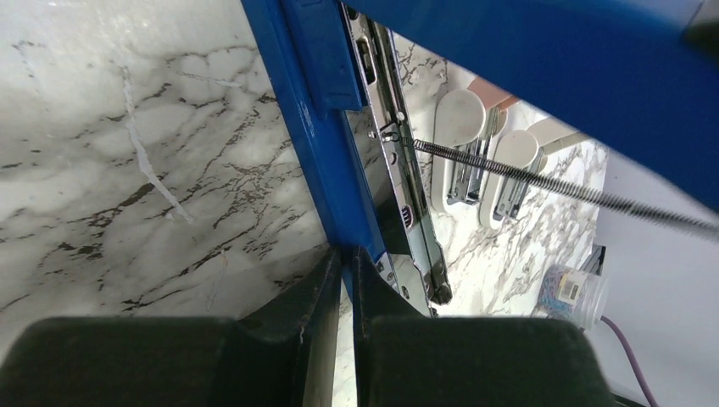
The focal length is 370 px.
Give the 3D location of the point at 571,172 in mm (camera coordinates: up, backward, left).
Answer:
(38, -396, -227)

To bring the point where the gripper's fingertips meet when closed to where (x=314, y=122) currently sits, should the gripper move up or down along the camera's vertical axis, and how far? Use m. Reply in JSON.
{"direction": "up", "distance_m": 0.047}

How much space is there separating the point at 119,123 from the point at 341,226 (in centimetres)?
7.6

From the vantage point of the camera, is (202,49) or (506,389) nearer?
(506,389)

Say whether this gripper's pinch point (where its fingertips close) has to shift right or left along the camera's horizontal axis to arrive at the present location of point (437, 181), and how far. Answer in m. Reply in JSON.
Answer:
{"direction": "right", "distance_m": 0.046}

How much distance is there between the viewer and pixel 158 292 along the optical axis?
0.341 feet

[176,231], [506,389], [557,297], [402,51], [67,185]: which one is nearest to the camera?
[506,389]

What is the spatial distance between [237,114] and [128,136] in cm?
3.0

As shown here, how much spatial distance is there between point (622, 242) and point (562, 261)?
219mm

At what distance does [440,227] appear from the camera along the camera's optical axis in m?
0.213

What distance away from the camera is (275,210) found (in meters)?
0.127

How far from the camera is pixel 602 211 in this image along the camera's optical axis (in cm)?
59.3

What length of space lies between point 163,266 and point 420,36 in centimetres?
9.2

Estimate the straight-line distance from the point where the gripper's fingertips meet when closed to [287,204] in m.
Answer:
0.034

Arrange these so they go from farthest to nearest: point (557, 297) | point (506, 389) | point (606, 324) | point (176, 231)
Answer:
1. point (606, 324)
2. point (557, 297)
3. point (176, 231)
4. point (506, 389)

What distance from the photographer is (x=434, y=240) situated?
0.481ft

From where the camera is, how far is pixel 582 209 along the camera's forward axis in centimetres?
47.4

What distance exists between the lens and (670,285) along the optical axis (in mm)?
561

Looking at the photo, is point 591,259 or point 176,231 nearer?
point 176,231

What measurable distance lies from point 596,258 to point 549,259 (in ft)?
0.867

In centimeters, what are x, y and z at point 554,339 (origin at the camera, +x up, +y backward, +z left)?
(-1.2, -3.3, -1.7)

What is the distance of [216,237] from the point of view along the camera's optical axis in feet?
0.372

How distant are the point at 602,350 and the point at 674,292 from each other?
17.7 cm

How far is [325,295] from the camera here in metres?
0.098

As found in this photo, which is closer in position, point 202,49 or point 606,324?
point 202,49

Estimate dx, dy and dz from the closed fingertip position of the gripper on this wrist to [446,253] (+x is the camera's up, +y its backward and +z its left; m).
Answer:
(-0.010, -0.077, -0.058)

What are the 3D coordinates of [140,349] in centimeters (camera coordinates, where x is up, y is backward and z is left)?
(-1.3, -3.2, 2.0)
